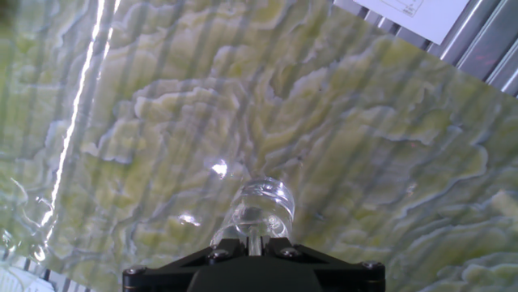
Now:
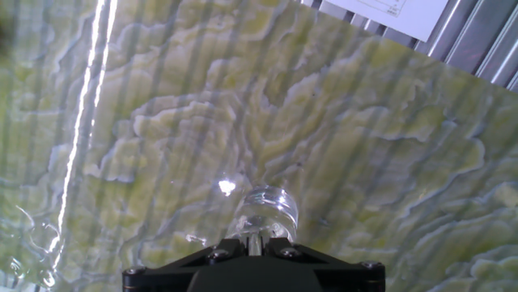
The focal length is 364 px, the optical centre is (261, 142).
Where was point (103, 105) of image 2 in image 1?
[105, 83]
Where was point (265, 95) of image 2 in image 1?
[271, 86]
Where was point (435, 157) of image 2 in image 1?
[437, 161]
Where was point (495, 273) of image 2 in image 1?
[486, 279]
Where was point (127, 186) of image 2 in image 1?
[124, 167]
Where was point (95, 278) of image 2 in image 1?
[86, 256]
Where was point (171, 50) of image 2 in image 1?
[178, 33]
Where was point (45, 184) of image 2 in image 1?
[41, 159]
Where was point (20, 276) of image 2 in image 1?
[11, 249]
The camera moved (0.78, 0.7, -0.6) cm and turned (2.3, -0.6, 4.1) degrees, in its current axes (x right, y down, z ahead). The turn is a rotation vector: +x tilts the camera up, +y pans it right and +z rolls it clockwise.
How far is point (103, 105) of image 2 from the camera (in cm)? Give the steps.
In image 1: (105, 83)
Lens distortion: small
Without the rotation = (105, 83) rotated by (-2.3, 0.6, -4.1) degrees = (107, 109)
Disparity in x = 107 - 103 = 4 px, too small to triangulate
Estimated depth ~ 50.3 cm
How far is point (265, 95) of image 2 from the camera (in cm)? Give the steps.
In image 1: (271, 86)
Lens distortion: small
Without the rotation = (271, 86) rotated by (-2.3, 0.6, -4.1) degrees = (271, 100)
Disparity in x = 271 - 265 = 6 px, too small to triangulate
Estimated depth ~ 46.4 cm
